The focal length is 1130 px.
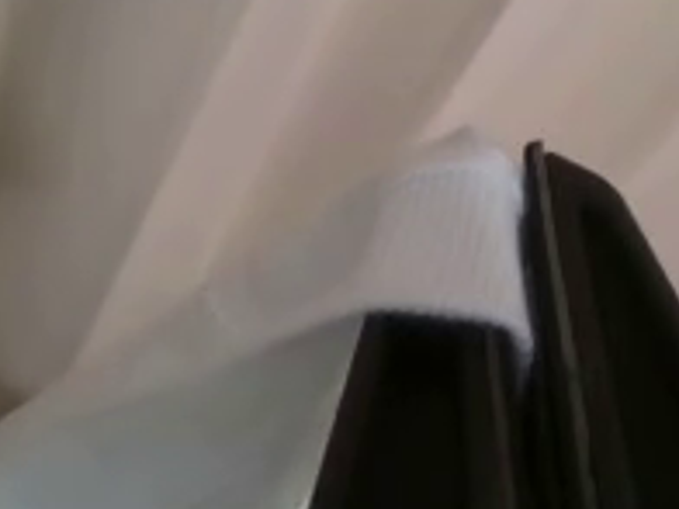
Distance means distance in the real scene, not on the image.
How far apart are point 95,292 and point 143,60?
298 mm

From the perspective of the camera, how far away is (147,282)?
986 mm

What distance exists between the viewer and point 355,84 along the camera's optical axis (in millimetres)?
792

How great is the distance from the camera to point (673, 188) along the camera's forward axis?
0.947m

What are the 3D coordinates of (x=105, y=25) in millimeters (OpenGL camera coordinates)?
(-146, 146, -729)

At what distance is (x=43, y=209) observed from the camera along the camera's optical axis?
0.909m

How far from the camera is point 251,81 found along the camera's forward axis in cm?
77.2

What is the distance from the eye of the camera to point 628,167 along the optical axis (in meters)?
0.904

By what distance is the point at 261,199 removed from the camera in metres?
0.920

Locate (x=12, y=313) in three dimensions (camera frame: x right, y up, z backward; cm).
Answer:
(-29.4, -5.3, -105.3)

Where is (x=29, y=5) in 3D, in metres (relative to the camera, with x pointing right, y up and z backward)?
(-0.196, 0.160, -0.735)

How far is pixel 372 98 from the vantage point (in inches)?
31.51

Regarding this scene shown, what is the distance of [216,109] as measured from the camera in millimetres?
794
